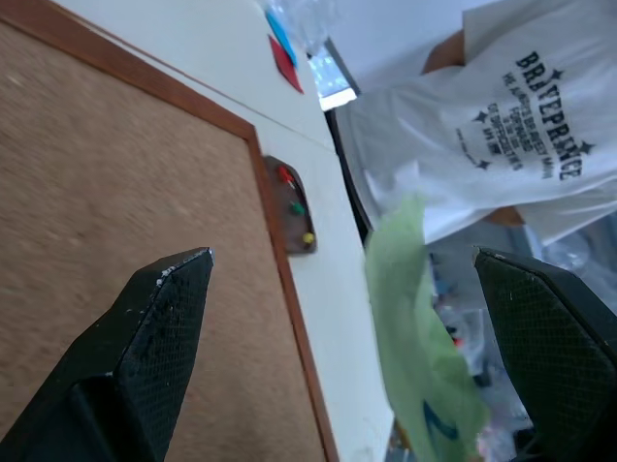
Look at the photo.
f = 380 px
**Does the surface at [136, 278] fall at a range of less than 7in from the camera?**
yes

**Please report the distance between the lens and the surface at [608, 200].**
28.6in

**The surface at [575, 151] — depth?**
26.5in

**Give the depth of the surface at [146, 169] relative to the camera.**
7.1in

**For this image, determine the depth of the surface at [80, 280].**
5.3in

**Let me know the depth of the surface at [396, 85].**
31.6in

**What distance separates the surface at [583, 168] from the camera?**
26.7in

